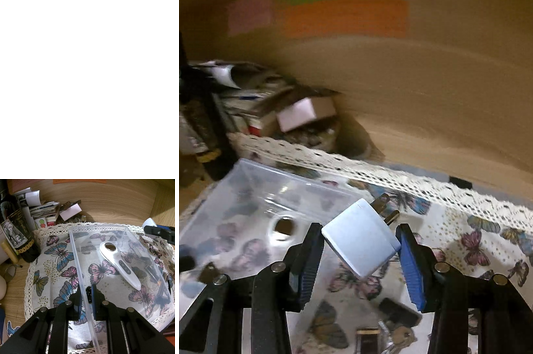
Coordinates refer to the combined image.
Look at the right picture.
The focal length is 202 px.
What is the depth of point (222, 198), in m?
0.20
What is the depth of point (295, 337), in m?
0.15
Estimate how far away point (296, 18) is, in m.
0.24
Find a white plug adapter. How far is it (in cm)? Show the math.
Position in the image: (361, 241)
Endpoints: (340, 213), (382, 265)
Size in the image = sqrt((382 - 340)^2 + (265 - 213)^2) = 67 px
True size ≈ 3.7 cm
Distance = focal length * true size / size in the image = 202 * 3.7 / 67 = 11.2 cm
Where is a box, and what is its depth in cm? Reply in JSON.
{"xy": [259, 192], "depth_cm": 26.2}
